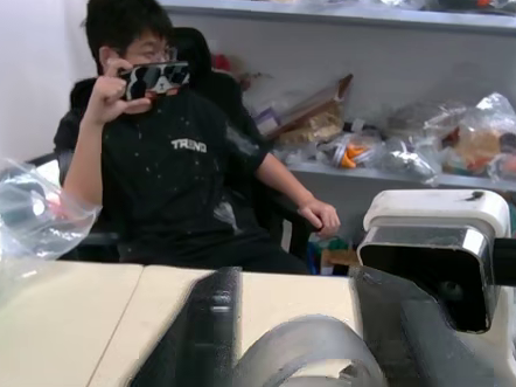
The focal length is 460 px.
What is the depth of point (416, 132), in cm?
145.5
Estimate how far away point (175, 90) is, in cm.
102.7
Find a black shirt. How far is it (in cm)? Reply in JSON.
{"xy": [169, 158], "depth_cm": 100.8}
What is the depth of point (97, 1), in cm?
92.9
